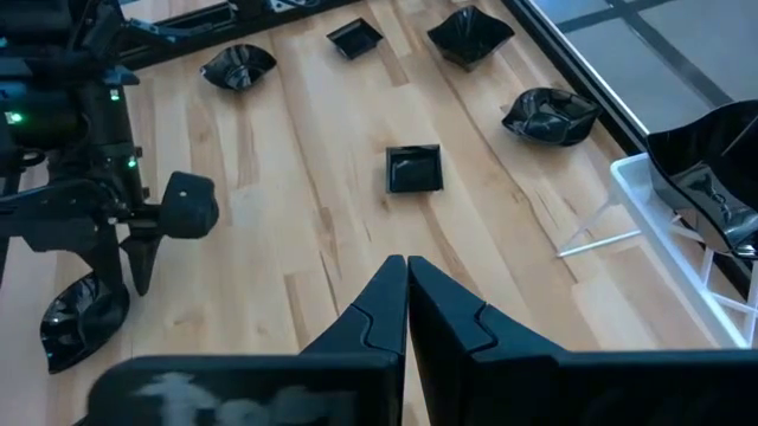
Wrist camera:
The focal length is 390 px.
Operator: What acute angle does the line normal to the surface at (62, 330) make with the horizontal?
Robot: roughly 76°
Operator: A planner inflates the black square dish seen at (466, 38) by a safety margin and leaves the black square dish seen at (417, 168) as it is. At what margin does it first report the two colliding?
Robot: roughly 12.9 cm
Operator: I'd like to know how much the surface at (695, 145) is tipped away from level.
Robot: roughly 47°
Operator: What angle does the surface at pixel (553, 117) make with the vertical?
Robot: roughly 81°
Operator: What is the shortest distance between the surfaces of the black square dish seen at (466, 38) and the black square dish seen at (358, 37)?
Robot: roughly 7.0 cm
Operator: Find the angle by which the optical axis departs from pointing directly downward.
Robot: roughly 28°
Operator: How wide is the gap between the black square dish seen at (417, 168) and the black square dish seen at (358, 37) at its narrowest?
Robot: roughly 17.5 cm
